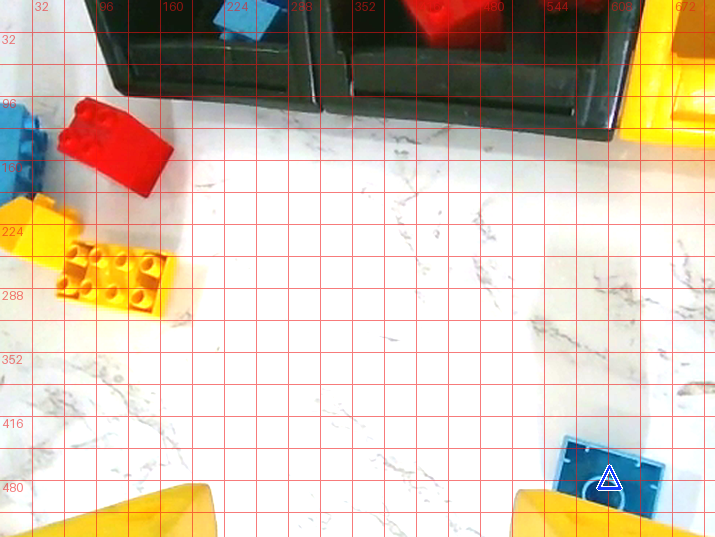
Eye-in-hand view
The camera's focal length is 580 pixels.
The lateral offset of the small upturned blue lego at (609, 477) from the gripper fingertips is 8.0 centimetres right.
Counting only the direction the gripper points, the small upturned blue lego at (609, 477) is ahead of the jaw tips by 7.7 centimetres.
